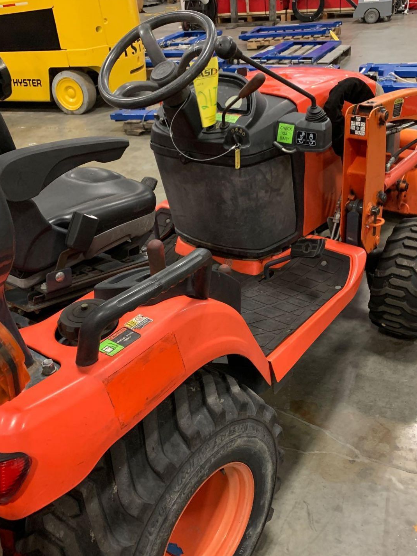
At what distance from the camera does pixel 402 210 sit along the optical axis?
3456mm

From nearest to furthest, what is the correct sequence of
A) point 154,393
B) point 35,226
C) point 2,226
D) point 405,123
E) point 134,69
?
point 2,226, point 154,393, point 35,226, point 405,123, point 134,69

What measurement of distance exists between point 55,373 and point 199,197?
1.39 metres

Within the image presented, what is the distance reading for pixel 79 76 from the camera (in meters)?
6.65

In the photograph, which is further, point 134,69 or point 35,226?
point 134,69

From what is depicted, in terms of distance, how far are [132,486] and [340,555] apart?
925 mm

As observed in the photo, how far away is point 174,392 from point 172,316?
0.22 m

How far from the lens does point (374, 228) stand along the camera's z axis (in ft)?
8.41

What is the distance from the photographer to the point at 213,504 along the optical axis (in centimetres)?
173

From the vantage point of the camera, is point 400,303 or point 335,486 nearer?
point 335,486

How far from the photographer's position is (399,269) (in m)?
2.47

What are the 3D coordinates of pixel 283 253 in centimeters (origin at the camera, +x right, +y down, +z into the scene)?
(35, -11, 259)

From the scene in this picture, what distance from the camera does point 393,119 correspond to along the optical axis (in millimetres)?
2527

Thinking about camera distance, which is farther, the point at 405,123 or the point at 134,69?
the point at 134,69

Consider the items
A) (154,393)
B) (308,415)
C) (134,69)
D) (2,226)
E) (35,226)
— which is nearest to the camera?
(2,226)

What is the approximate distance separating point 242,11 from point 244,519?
1057cm

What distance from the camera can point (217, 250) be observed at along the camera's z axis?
2.58 m

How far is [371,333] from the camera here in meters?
2.83

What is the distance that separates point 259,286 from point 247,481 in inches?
39.6

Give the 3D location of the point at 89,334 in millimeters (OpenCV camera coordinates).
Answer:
(-252, 121, 1158)

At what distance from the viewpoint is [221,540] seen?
5.48 ft

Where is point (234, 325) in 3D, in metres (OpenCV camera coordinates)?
(0.08, 0.14, 1.57)

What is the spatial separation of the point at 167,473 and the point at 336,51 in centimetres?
651
